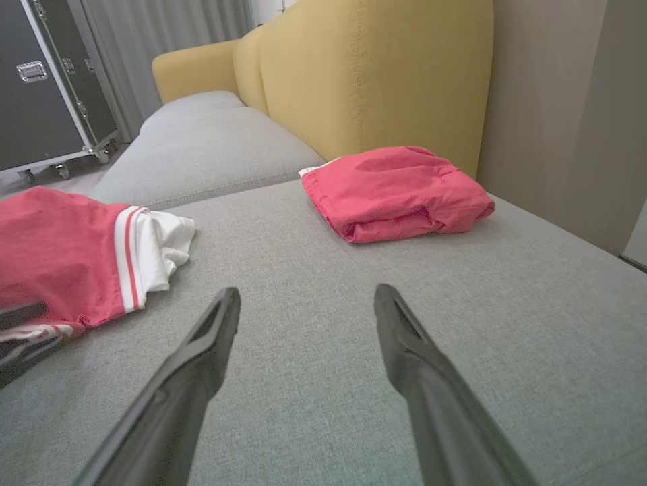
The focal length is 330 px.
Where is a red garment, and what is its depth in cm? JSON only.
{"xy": [390, 193], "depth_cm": 33.2}
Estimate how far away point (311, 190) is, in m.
0.381
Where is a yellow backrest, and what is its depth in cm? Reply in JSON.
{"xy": [375, 65], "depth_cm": 57.5}
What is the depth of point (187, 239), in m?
0.339
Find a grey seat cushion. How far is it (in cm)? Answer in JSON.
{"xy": [594, 360], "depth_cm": 20.3}
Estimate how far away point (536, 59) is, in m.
0.553
